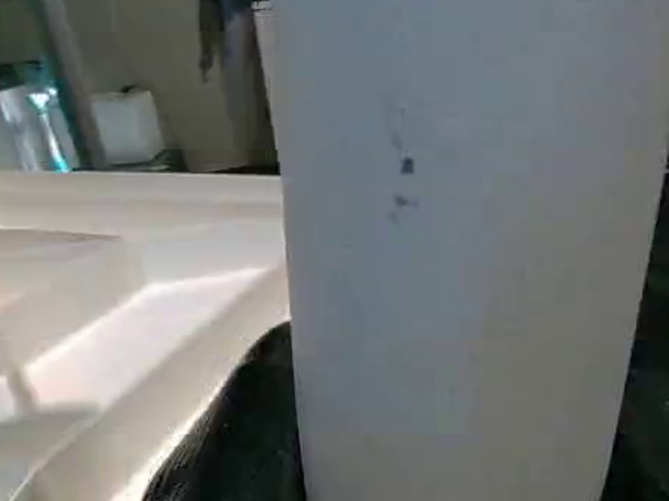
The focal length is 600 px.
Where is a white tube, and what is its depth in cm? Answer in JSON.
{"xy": [478, 85], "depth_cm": 4.5}
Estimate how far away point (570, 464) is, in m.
0.06
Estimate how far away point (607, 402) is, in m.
0.06
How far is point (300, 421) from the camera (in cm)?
6.8
